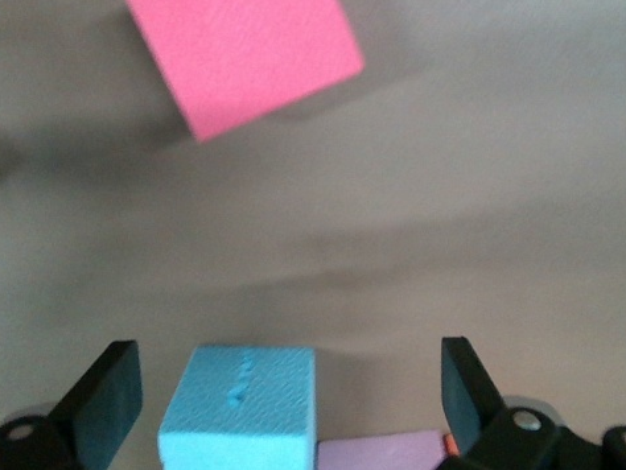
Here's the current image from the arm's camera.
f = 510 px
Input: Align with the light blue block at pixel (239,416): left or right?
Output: Left.
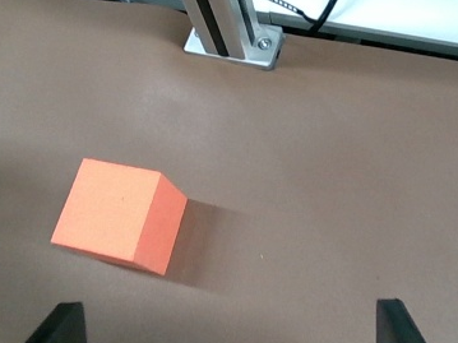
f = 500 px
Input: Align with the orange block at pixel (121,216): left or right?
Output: Left.
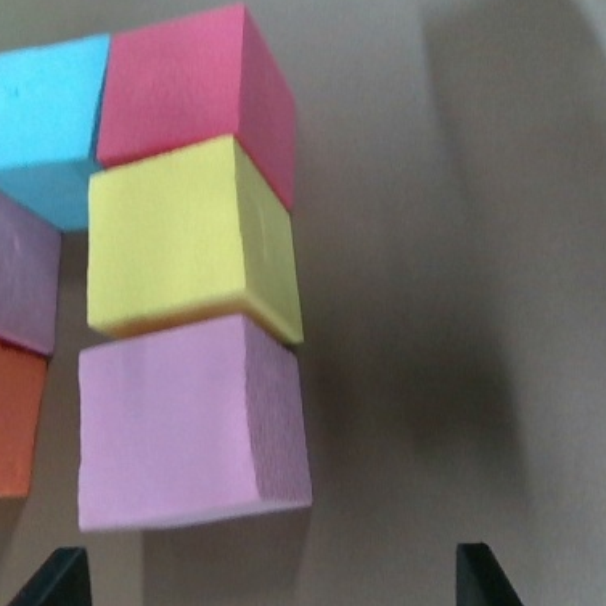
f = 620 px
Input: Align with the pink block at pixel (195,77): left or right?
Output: Left.
